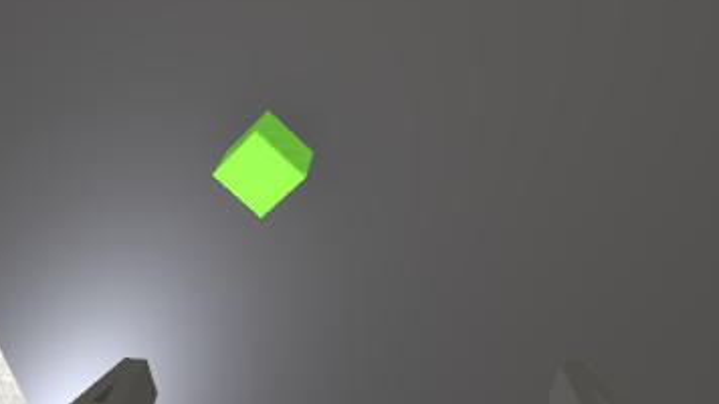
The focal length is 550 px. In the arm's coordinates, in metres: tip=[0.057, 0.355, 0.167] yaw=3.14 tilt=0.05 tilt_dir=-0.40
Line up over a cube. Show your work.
Cube: at (265, 164)
Going straight down, the gripper lands at: (368, 160)
Error right in the image ~ -0.031 m
Error up in the image ~ 0.007 m
Image right, in the arm's axes = (cos(yaw), sin(yaw)) = (cos(3.14), sin(3.14)) = (-1.000, 0.002)
Image up, in the arm's axes = (-sin(yaw), cos(yaw)) = (-0.002, -1.000)
Move = error right * image right + error up * image up = -0.031 * (-1.000, 0.002) + 0.007 * (-0.002, -1.000) = (0.031, -0.007) m
Target = tip + move = (0.057, 0.355) + (0.031, -0.007) = (0.088, 0.348) m
Length of the move = sqrt(0.031**2 + (-0.007)**2) = 0.032 m
Lined up already (within 0.02 m)? 0.032 >= 0.02, so no
